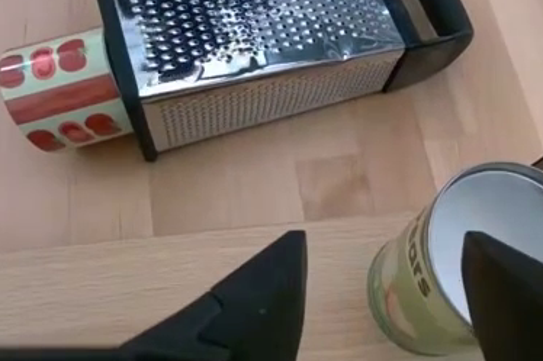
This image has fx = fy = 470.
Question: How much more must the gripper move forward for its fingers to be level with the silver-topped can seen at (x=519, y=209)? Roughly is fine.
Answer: 0.06 m

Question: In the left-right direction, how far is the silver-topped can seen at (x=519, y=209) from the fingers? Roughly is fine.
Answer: Right: 0.05 m

